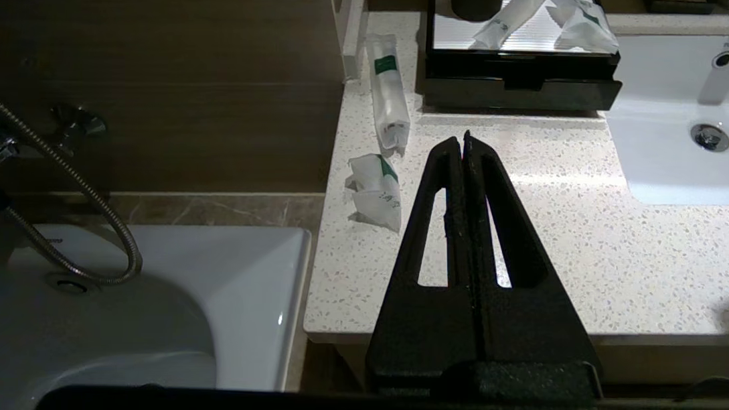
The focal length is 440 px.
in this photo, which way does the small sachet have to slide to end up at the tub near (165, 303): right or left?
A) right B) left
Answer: B
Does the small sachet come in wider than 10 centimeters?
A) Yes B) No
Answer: B
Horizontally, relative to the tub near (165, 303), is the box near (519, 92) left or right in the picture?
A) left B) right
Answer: B
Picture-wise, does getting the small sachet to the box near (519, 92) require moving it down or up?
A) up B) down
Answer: A
